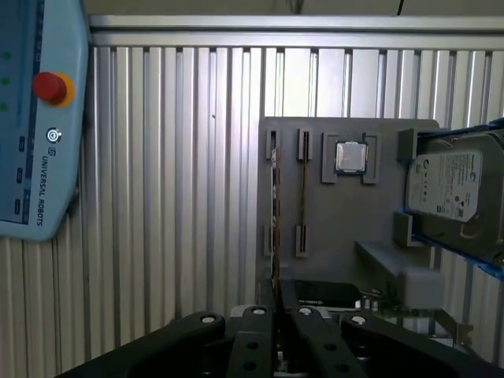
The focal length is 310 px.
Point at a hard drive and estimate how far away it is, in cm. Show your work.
Pixel: (455, 173)
Edge pixels: (454, 131), (454, 251)
Size in the image = 251 − 131 = 120 px
True size ≈ 10.5 cm
Distance = focal length × true size / size in the image = 310 × 10.5 / 120 = 27.1 cm
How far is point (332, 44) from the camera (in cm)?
35.4
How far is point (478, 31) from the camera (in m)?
0.34
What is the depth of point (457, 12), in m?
0.35
